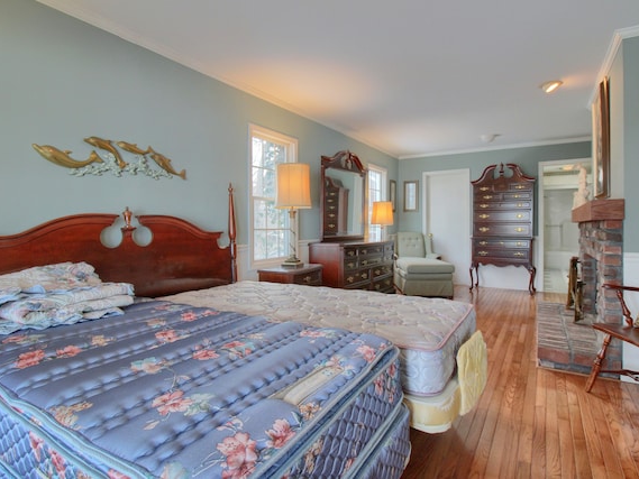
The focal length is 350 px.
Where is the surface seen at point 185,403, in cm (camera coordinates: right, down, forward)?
(-31, 38, 82)

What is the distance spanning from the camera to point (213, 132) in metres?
2.97

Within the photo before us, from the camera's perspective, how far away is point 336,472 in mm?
915

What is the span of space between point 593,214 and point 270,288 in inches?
94.9

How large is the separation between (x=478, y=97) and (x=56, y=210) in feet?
12.4

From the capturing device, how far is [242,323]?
151 centimetres

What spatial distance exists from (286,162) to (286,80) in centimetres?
91

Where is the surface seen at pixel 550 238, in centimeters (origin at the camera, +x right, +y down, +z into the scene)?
(570, -3, 878)

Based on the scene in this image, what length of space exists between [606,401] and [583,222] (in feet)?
6.10

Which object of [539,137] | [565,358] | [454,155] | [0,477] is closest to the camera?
[0,477]

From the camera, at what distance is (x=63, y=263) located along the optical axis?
6.39 ft

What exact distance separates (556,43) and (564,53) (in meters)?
0.23

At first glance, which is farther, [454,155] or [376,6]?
[454,155]

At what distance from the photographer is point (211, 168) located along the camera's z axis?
2.95 m

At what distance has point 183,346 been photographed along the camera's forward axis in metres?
1.21

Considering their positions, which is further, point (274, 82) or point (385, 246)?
point (385, 246)

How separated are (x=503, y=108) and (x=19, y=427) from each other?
4.64 metres

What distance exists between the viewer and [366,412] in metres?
1.09

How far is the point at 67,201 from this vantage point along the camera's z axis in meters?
2.06

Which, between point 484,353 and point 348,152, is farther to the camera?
point 348,152

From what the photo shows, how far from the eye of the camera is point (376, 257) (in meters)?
4.49

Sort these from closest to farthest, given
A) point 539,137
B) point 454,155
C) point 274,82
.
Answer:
point 274,82 < point 539,137 < point 454,155

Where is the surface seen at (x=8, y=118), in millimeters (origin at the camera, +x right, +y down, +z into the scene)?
(-1628, -635, 1836)
